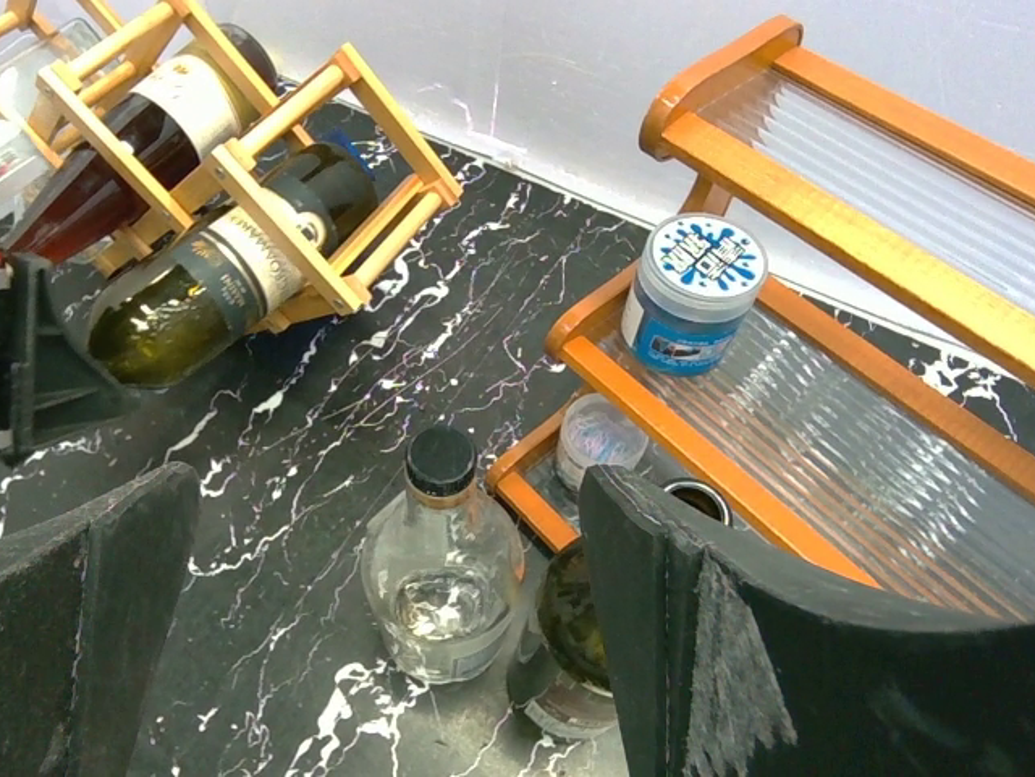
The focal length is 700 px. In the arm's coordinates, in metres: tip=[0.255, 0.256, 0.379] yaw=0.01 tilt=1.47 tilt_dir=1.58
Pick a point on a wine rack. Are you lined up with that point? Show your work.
Wine rack: at (80, 89)
Spot straight below the gripper: (437, 740)
Gap right in the image ≈ -0.222 m
Gap up in the image ≈ 0.361 m
Image right, in the arm's axes = (cos(yaw), sin(yaw)) = (cos(0.01), sin(0.01)) = (1.000, 0.010)
Image up, in the arm's axes = (-sin(yaw), cos(yaw)) = (-0.010, 1.000)
Move = gap right × image right + gap up × image up = -0.222 × (1.000, 0.010) + 0.361 × (-0.010, 1.000) = (-0.226, 0.359) m
New position = tip + move = (0.255, 0.256) + (-0.226, 0.359) = (0.029, 0.615) m
Distance to move = √((-0.226)² + 0.359²) = 0.424 m
Lined up (within 0.02 m)? 0.424 ≥ 0.02, so no
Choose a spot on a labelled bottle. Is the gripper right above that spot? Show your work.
Labelled bottle: at (442, 562)
Spot straight below the gripper: (437, 740)
Gap right in the image ≈ 0.009 m
Gap up in the image ≈ 0.051 m
Image right, in the arm's axes = (cos(yaw), sin(yaw)) = (cos(0.01), sin(0.01)) = (1.000, 0.010)
Image up, in the arm's axes = (-sin(yaw), cos(yaw)) = (-0.010, 1.000)
Move = gap right × image right + gap up × image up = 0.009 × (1.000, 0.010) + 0.051 × (-0.010, 1.000) = (0.008, 0.051) m
New position = tip + move = (0.255, 0.256) + (0.008, 0.051) = (0.263, 0.307) m
Distance to move = √(0.008² + 0.051²) = 0.052 m
Lined up (within 0.02 m)? 0.052 ≥ 0.02, so no
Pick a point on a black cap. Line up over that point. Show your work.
Black cap: at (442, 454)
Spot straight below the gripper: (437, 740)
Gap right in the image ≈ 0.011 m
Gap up in the image ≈ 0.067 m
Image right, in the arm's axes = (cos(yaw), sin(yaw)) = (cos(0.01), sin(0.01)) = (1.000, 0.010)
Image up, in the arm's axes = (-sin(yaw), cos(yaw)) = (-0.010, 1.000)
Move = gap right × image right + gap up × image up = 0.011 × (1.000, 0.010) + 0.067 × (-0.010, 1.000) = (0.010, 0.067) m
New position = tip + move = (0.255, 0.256) + (0.010, 0.067) = (0.265, 0.323) m
Distance to move = √(0.010² + 0.067²) = 0.068 m
Lined up to begin with (within 0.02 m)? 0.068 ≥ 0.02, so no
